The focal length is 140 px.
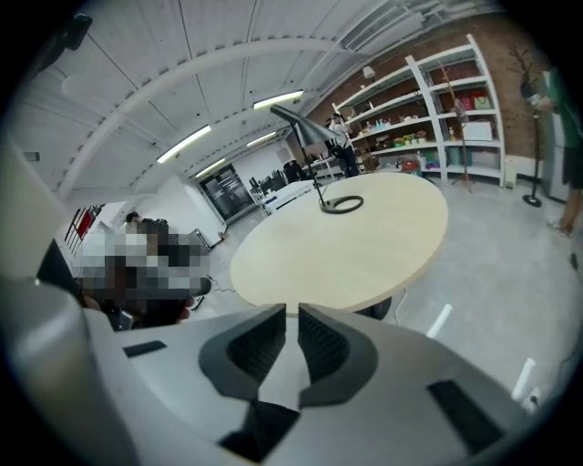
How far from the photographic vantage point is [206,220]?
13.196 feet

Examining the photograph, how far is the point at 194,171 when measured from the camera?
3928 millimetres

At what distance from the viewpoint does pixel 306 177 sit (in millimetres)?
4235

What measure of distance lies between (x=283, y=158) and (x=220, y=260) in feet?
15.607

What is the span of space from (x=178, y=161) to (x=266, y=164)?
323.7 cm

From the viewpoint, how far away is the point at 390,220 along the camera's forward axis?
330 millimetres

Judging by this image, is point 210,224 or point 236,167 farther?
point 236,167

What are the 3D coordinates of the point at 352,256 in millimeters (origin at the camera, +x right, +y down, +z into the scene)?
(136, 44, 299)

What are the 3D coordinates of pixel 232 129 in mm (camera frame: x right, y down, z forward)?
(-1750, -3083, 3120)

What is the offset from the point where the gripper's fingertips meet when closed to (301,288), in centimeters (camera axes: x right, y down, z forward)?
(2.3, 6.2, 18.6)

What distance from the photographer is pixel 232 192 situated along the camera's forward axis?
5110 mm

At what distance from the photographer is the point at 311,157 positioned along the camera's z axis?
16.164 ft

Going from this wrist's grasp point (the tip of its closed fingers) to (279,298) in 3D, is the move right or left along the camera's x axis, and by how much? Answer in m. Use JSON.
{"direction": "left", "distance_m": 0.027}

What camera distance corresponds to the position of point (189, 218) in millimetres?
3773

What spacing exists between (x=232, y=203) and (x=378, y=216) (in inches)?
224.58

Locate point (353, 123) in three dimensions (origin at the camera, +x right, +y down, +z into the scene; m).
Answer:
(1.457, -2.772, 2.590)

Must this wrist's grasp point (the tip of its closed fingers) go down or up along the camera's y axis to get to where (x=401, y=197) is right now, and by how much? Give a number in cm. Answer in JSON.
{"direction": "up", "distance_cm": 18.8}

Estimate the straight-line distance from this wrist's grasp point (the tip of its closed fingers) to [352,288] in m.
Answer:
0.177

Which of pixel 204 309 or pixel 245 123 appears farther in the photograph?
pixel 245 123

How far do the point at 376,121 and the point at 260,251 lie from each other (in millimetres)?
3211

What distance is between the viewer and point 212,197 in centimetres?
495.2

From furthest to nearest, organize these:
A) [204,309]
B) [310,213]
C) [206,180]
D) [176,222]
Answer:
[206,180], [176,222], [204,309], [310,213]

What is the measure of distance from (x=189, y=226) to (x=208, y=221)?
2.157 feet

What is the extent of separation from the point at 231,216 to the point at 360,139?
5.164 meters

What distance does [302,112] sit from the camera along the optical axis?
3.803 meters

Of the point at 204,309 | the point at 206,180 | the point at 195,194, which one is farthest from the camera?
the point at 206,180

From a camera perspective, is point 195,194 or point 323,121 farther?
point 195,194
